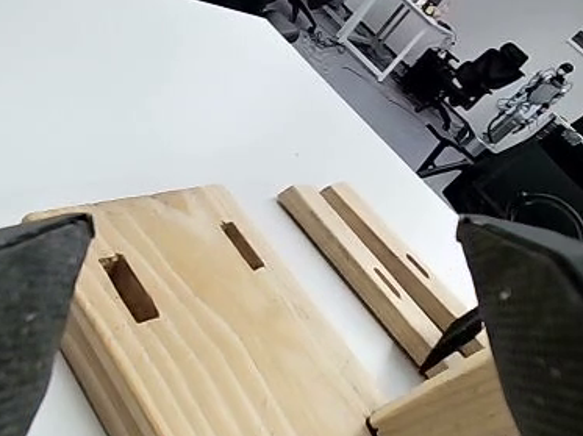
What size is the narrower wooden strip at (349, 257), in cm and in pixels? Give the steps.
Actual size ≈ 16.2 cm
Endpoints: (289, 190), (429, 348)
Size in the image = √((429 − 289)² + (348 − 190)²) = 211 px
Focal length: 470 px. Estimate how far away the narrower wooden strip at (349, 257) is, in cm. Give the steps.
Distance = focal length × actual size ÷ size in the image = 470 × 16.2 ÷ 211 = 36.1 cm
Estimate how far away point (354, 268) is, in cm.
37.5
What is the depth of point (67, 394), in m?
0.192
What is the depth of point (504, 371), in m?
0.079
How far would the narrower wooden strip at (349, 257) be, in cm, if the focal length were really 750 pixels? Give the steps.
Distance = focal length × actual size ÷ size in the image = 750 × 16.2 ÷ 211 = 57.6 cm
